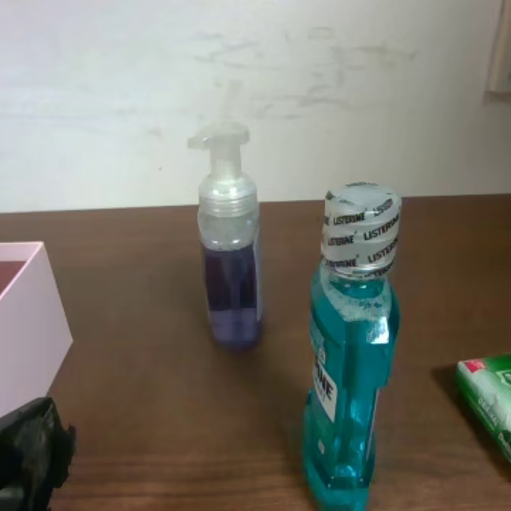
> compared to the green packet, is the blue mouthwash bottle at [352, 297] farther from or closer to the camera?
closer
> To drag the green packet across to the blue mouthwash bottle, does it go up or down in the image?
up
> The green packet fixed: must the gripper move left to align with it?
No
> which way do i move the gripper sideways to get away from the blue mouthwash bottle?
left
